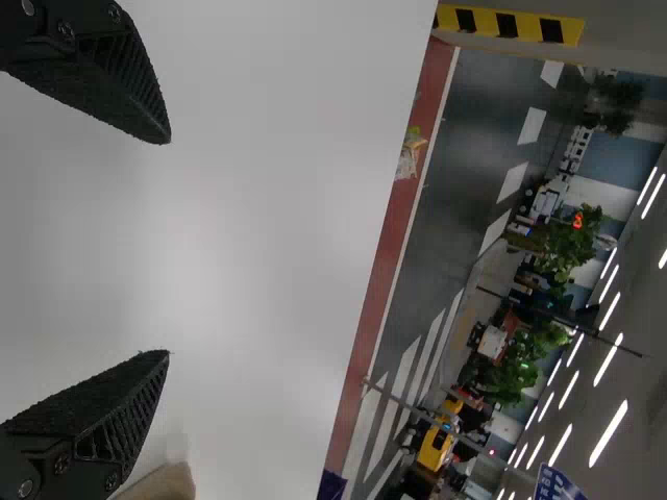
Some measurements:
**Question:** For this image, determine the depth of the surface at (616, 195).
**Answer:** 12.61 m

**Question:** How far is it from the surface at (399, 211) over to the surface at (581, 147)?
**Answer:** 12.47 m

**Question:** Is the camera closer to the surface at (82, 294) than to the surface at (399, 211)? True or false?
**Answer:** true

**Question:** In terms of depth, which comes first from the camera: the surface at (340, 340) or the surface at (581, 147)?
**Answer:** the surface at (340, 340)

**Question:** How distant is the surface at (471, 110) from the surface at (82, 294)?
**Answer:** 3.86 m

